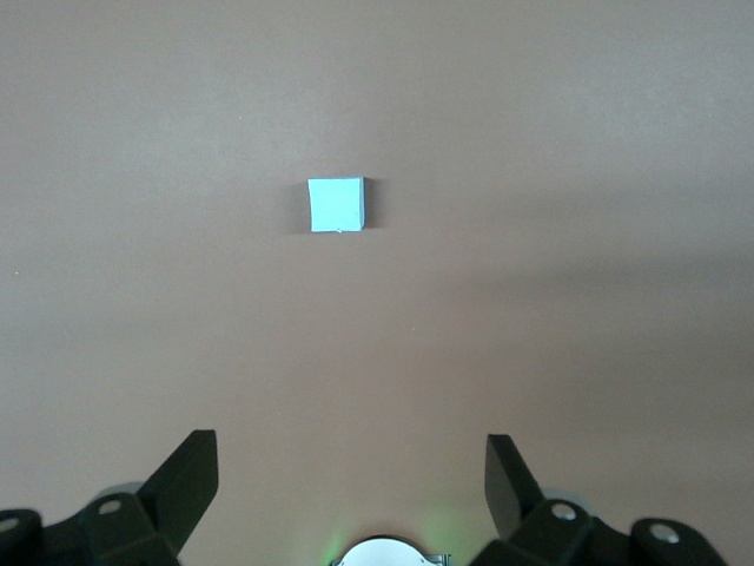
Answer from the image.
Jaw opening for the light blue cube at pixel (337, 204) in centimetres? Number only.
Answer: 5.9
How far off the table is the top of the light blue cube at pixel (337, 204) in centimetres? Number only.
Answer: 5.9
